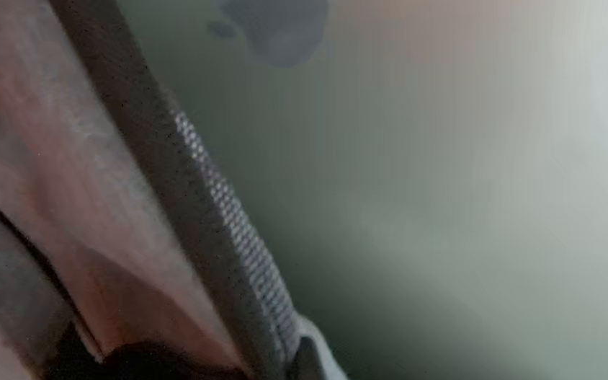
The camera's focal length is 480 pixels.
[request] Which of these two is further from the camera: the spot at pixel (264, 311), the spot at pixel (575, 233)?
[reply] the spot at pixel (575, 233)
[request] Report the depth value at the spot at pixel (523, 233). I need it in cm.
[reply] 12.3 cm
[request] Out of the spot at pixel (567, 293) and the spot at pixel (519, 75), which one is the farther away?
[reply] the spot at pixel (567, 293)
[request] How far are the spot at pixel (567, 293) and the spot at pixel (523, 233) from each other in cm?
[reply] 2.1 cm
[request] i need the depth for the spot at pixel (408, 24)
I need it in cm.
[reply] 10.2 cm
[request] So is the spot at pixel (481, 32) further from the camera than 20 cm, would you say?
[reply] no
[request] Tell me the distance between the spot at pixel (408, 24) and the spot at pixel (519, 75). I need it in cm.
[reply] 2.5 cm
